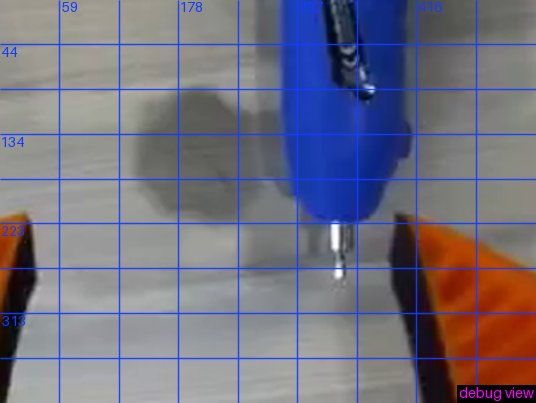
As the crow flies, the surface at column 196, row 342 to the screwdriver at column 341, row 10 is 16 cm.
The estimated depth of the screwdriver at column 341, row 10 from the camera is 31 cm.
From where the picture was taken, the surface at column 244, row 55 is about 35 cm away.
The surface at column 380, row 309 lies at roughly 38 cm from the camera.
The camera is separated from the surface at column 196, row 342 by 38 cm.
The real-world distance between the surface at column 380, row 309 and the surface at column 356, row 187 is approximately 8 cm.
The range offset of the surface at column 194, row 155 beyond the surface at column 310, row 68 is 5 cm.
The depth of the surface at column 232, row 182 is 37 cm.
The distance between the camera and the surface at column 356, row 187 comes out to 33 cm.
